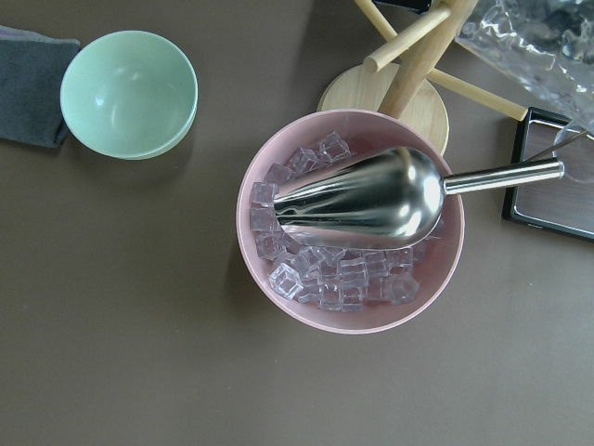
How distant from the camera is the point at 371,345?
44.8 cm

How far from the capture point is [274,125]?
485 millimetres

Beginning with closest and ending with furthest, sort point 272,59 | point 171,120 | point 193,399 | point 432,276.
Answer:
point 432,276
point 193,399
point 171,120
point 272,59

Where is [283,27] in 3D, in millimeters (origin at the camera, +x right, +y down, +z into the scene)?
(-17, -228, 505)

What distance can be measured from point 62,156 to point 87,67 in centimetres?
10.1

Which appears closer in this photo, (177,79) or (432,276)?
(432,276)

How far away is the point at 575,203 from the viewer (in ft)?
1.575

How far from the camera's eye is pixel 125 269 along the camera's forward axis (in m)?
0.451

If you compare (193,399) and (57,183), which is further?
(57,183)

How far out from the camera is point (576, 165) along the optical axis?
16.68 inches

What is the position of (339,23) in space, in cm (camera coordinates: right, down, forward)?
(4.9, -23.5, 51.0)

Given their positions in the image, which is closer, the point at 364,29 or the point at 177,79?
the point at 177,79

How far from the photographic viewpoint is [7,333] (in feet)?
1.428

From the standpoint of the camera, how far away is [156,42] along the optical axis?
1.438 feet

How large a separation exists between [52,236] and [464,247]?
44.3 centimetres

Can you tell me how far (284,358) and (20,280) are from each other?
11.23 inches

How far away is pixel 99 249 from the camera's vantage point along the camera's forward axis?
0.453 metres

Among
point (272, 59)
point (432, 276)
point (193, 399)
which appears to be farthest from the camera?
point (272, 59)

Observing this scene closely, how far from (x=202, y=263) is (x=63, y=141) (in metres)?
0.205

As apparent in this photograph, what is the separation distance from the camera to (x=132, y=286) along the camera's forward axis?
1.471 feet

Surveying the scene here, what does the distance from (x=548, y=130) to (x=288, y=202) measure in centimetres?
32.6

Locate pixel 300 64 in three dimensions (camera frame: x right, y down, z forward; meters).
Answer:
(0.002, -0.182, 0.499)

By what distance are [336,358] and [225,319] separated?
12.2 cm
